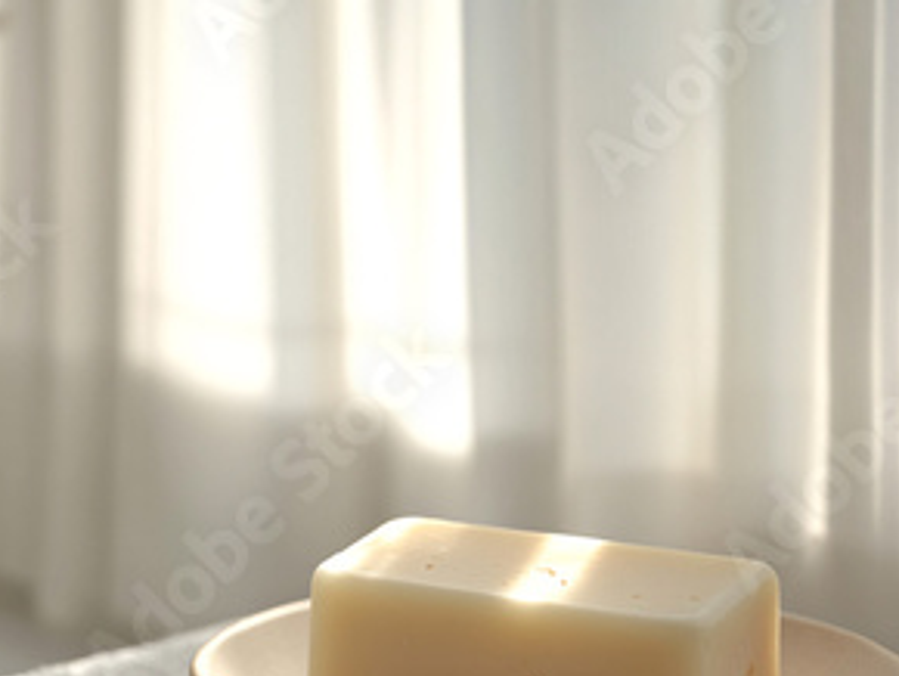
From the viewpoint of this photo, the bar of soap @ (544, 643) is 23.7 in away.
